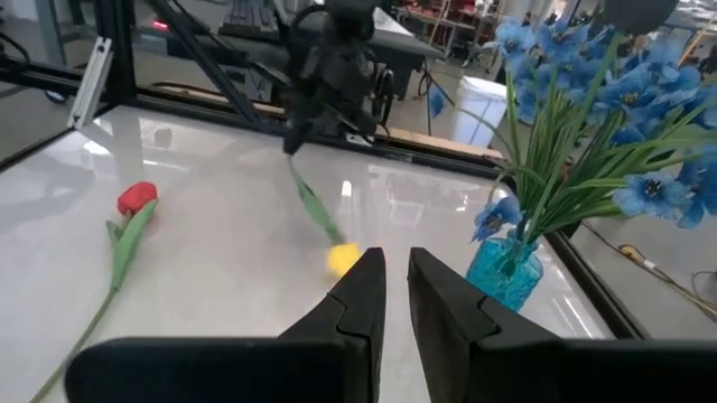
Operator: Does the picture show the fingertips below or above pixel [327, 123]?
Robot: Below.
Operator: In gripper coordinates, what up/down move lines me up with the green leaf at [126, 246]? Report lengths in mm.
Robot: Down 105 millimetres.
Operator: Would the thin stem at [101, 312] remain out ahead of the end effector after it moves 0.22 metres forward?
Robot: No.
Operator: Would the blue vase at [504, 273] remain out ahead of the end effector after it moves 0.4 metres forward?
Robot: No.
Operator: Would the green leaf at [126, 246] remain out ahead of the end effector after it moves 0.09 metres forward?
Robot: Yes.
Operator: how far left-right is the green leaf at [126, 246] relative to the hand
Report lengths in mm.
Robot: Left 239 millimetres.
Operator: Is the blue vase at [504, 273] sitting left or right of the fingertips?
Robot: Right.
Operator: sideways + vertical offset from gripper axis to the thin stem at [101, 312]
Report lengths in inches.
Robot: Left 9.0 inches, down 5.3 inches.
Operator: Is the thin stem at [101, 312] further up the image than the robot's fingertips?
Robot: No.
